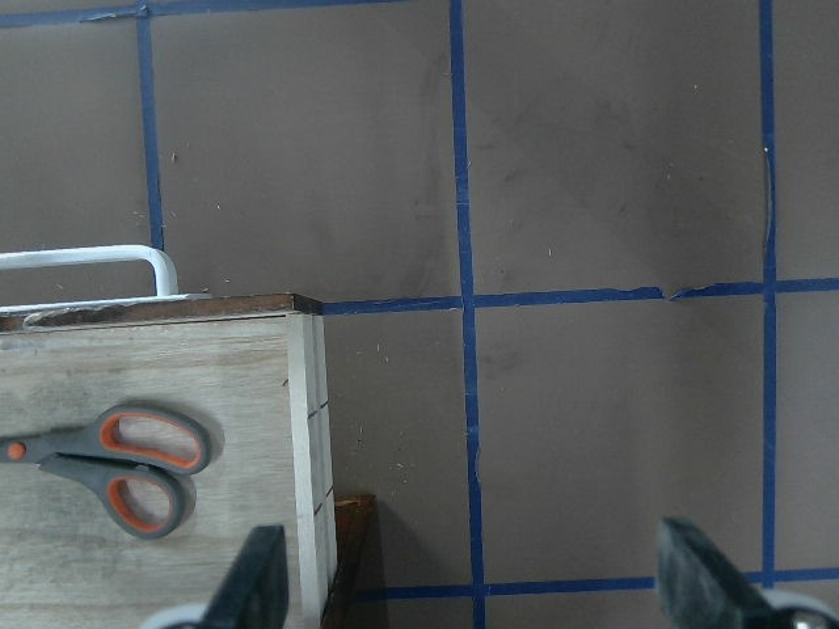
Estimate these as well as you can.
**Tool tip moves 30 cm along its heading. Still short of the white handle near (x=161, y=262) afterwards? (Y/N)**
N

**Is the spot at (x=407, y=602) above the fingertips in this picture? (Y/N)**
N.

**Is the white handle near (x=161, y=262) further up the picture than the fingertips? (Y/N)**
Y.

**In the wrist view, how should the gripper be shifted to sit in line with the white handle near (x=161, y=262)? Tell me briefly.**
16 cm left and 7 cm up.

